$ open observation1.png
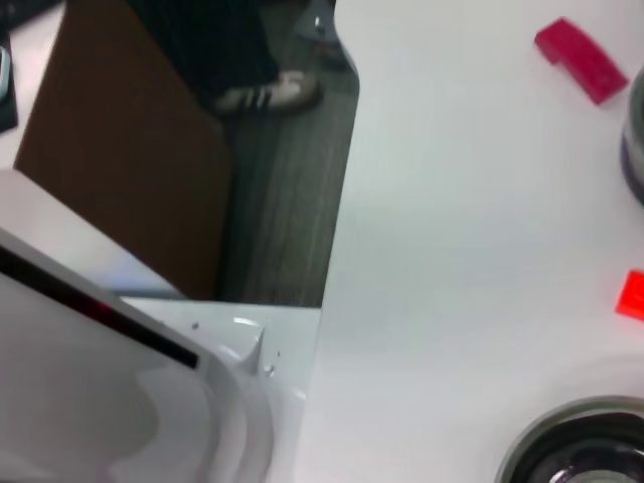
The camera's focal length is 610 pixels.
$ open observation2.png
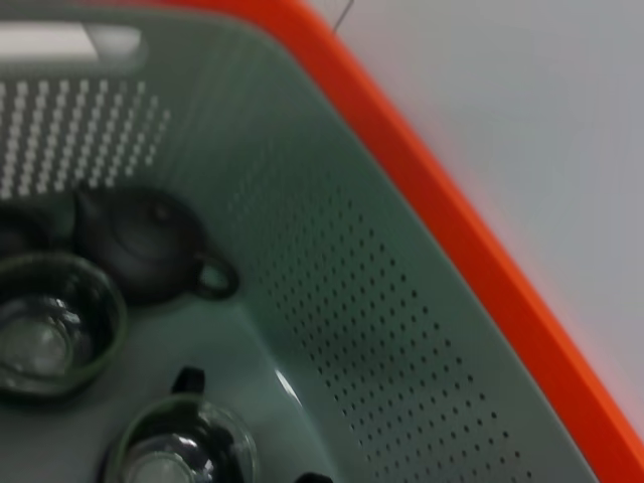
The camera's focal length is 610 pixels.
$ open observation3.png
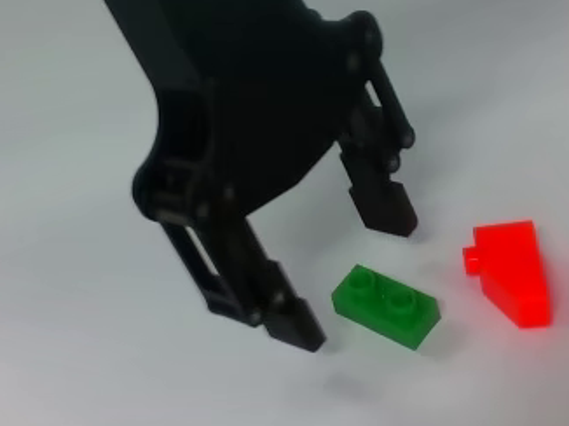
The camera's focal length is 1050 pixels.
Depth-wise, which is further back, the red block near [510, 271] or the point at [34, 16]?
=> point at [34, 16]
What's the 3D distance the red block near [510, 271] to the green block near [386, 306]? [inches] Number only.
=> 1.6
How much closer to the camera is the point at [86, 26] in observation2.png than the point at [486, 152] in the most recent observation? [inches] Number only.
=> 4.1
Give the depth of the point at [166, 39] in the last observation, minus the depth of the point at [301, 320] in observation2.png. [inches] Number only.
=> -5.2
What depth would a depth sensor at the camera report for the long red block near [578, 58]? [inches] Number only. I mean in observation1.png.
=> 11.4
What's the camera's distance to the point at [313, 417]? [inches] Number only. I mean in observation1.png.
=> 10.3
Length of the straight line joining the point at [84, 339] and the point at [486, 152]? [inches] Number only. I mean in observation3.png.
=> 6.3
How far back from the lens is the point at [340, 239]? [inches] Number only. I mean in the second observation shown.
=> 13.6
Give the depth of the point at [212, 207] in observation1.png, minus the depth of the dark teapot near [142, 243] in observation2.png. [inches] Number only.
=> 31.1
